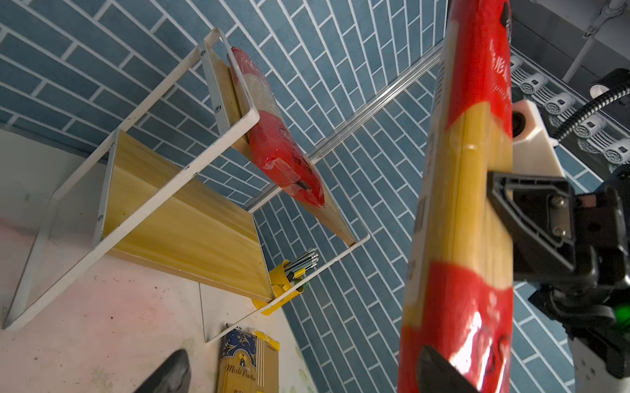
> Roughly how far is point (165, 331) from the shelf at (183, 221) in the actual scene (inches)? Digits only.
7.9
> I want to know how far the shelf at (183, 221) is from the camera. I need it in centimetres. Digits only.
39.3
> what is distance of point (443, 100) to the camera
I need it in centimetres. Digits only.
18.1
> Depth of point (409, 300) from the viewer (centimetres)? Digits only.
14.1
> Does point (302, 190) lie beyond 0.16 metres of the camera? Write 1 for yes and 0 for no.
1
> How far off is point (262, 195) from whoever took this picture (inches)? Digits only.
39.1
